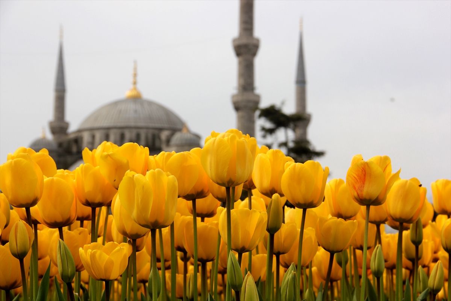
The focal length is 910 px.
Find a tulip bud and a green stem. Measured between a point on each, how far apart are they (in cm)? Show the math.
Tulip bud: pixel (65, 262), depth ≈ 119.1 cm
Green stem: pixel (300, 246), depth ≈ 120.9 cm
Gap in the image plane ≈ 31.1 cm
Depth gap = 120.9 − 119.1 = 1.8 cm
Distance = √(gap in the image plane² + depth gap²) = √(31.1² + 1.8²) = 31.2 cm
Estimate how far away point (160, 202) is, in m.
1.188
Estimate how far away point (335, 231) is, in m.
1.215
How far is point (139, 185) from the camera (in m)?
1.187
